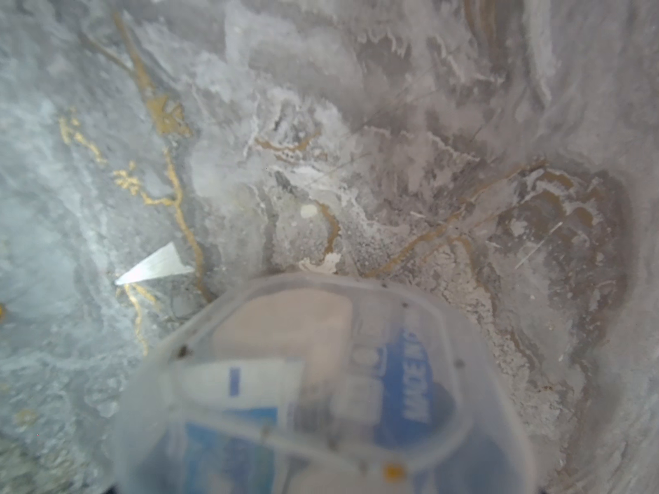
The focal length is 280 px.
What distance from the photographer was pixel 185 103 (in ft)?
0.235

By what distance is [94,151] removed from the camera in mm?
69

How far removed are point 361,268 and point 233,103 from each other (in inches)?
2.53

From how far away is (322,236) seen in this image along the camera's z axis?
9.4cm

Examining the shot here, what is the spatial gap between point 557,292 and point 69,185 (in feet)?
0.640

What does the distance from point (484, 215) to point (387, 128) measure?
0.054 metres

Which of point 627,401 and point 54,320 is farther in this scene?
point 627,401

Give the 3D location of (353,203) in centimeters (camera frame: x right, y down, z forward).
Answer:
(0.8, -1.4, 9.4)

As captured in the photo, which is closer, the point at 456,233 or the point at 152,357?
the point at 152,357

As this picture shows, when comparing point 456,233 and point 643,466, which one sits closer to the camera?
point 456,233

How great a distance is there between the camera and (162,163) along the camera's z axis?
74 millimetres

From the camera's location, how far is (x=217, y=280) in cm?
8.8

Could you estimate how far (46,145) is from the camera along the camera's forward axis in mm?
66

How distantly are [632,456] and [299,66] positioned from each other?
0.352m

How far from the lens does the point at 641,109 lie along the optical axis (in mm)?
117

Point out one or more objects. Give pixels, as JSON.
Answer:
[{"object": "clear plastic jar", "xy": [330, 385]}, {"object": "blue label", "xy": [411, 376]}]

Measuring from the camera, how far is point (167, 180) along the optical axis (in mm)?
76

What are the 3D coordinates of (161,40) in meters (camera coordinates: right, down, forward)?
(-0.041, -0.047, 0.067)
